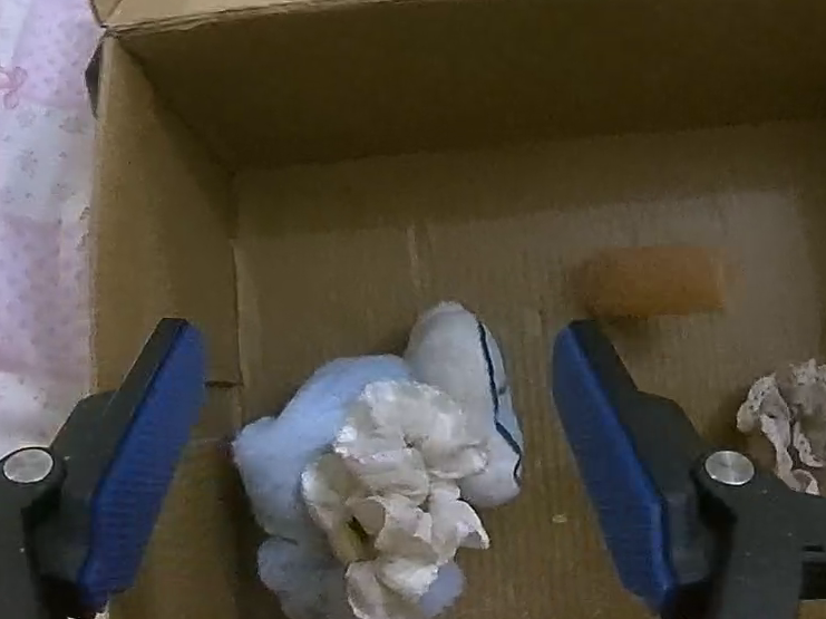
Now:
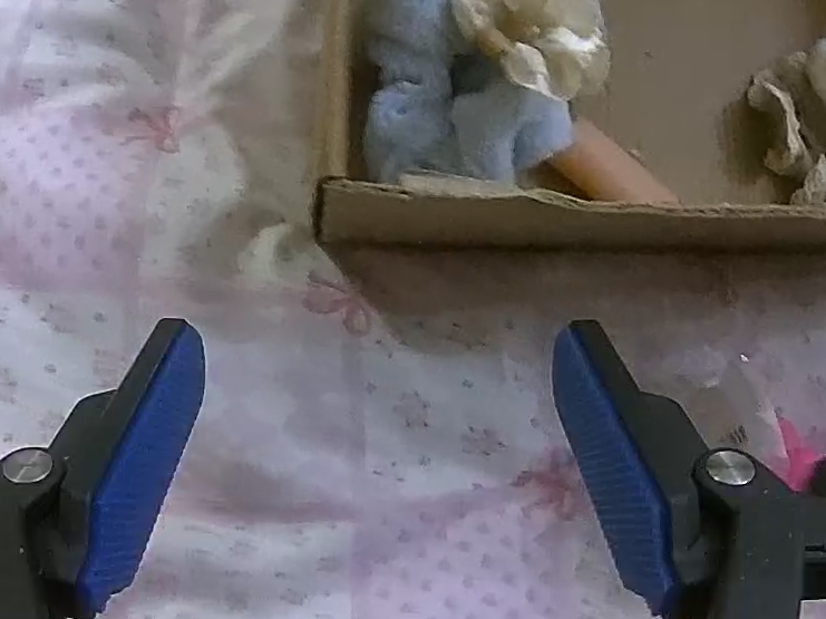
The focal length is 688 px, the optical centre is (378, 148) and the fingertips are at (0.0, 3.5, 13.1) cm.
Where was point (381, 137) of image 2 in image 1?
[270, 589]
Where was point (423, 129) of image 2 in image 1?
[305, 589]
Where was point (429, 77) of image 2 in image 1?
[303, 543]
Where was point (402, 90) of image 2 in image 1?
[281, 549]
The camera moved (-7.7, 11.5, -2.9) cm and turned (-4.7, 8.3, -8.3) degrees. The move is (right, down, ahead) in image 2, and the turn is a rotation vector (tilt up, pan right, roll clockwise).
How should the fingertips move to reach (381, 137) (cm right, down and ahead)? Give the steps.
Same point in image 1: (270, 589)
Lens distortion: too large to triangulate
Depth by eye ≈ 20.9 cm
Right of the camera = (x − centre x) × depth ÷ focal length = (381 − 378) × 20.9 ÷ 688 = 0.1 cm
Down from the camera = (y − centre y) × depth ÷ focal length = (137 − 148) × 20.9 ÷ 688 = -0.3 cm
From the fingertips = (right, down, depth) − fingertips = (0.1, -0.3, 20.9) − (0.0, 3.5, 13.1) = (0.1, -3.8, 7.8) cm
Would the fingertips close on that exact spot? no
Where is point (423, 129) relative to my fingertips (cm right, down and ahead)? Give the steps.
Same point in image 1: (305, 589)
Lens distortion: too large to triangulate
Depth by eye ≈ 20.5 cm
Right of the camera = (x − centre x) × depth ÷ focal length = (423 − 378) × 20.5 ÷ 688 = 1.3 cm
Down from the camera = (y − centre y) × depth ÷ focal length = (129 − 148) × 20.5 ÷ 688 = -0.6 cm
From the fingertips = (right, down, depth) − fingertips = (1.3, -0.6, 20.5) − (0.0, 3.5, 13.1) = (1.3, -4.1, 7.4) cm
Would the fingertips close on that exact spot? no
